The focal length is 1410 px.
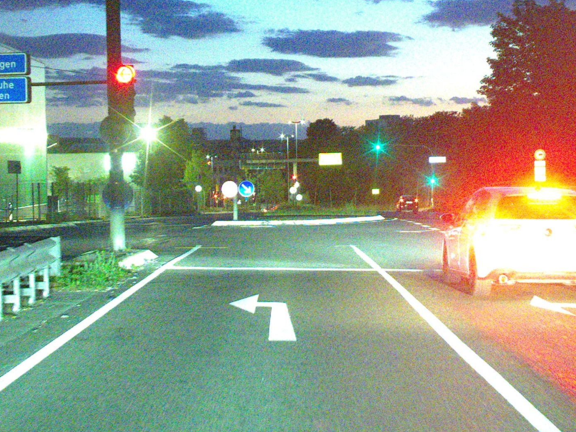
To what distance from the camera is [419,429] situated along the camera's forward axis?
8.71m

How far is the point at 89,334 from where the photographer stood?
45.3ft

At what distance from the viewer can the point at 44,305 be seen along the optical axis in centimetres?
1672

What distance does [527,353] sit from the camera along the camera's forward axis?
12551 millimetres

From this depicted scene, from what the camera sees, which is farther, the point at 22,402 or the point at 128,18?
the point at 128,18

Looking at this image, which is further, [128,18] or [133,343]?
[128,18]

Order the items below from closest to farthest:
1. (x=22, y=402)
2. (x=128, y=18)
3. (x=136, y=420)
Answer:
(x=136, y=420)
(x=22, y=402)
(x=128, y=18)

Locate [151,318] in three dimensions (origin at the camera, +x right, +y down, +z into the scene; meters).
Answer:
(-1.47, 1.10, 15.30)

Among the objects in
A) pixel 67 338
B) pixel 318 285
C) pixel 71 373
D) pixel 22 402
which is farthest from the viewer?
pixel 318 285

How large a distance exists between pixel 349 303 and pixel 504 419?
8.34m

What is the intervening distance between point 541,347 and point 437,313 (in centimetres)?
300

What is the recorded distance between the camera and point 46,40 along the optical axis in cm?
5400

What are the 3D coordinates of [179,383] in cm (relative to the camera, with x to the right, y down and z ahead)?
(-82, 125, 1063)

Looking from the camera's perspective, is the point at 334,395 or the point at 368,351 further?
the point at 368,351

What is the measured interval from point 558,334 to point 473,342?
4.29 ft

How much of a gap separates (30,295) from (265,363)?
16.1 ft

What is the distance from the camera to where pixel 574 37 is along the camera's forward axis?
79.6 meters

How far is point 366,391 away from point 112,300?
7.82m

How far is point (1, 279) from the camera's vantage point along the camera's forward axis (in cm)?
1367

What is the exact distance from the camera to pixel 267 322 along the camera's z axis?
14884 mm

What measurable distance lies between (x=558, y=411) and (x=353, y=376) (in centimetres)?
206

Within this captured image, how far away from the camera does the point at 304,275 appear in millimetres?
22777

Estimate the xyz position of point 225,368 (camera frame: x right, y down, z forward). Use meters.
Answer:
(-0.51, 1.24, 11.55)
